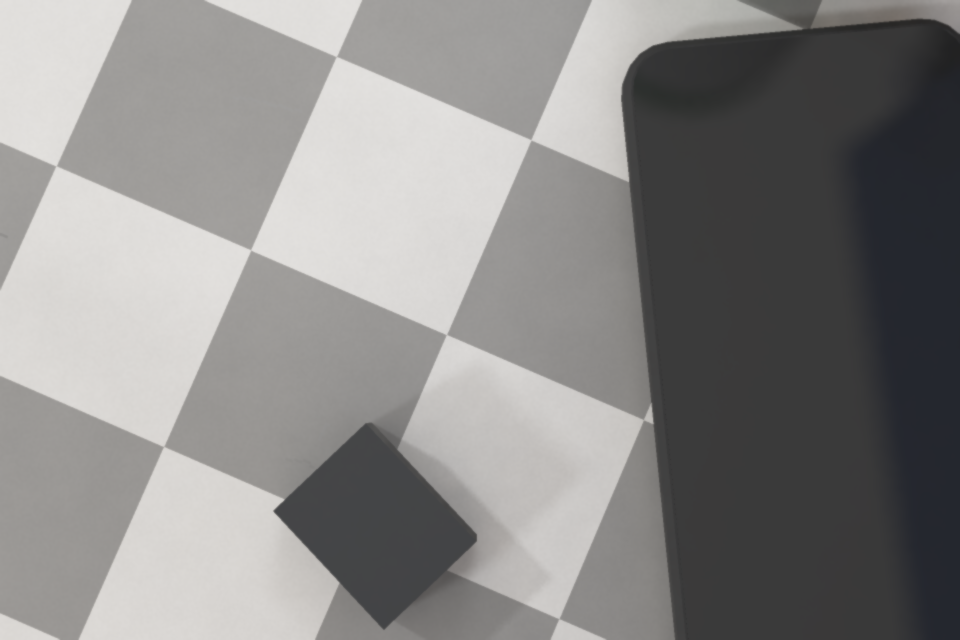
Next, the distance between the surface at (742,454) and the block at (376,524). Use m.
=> 0.077
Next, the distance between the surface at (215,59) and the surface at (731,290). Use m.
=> 0.121
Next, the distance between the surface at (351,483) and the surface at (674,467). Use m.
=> 0.067
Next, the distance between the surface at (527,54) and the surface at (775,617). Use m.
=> 0.130
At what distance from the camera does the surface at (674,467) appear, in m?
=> 0.315
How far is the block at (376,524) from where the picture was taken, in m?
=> 0.305
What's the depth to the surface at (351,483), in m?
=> 0.306
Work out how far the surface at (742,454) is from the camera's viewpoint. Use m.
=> 0.316
